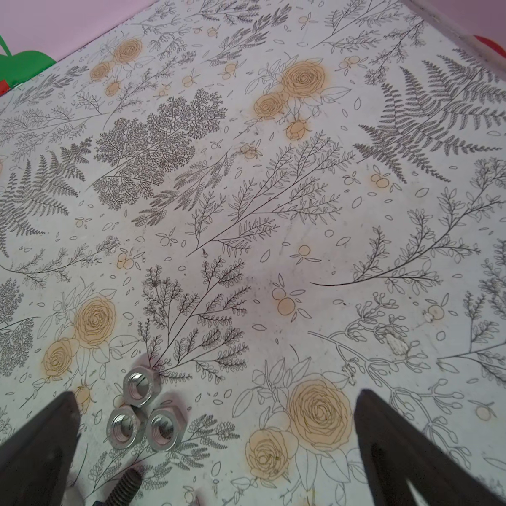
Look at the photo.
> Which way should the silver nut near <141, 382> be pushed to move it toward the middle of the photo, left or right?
right
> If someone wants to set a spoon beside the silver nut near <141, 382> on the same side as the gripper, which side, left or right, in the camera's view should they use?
right
